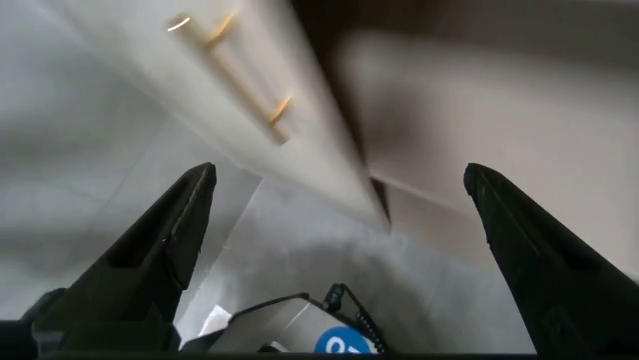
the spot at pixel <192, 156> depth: 75 cm
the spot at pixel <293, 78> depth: 25 cm
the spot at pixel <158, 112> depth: 64 cm
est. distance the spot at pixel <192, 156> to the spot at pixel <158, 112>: 14 cm
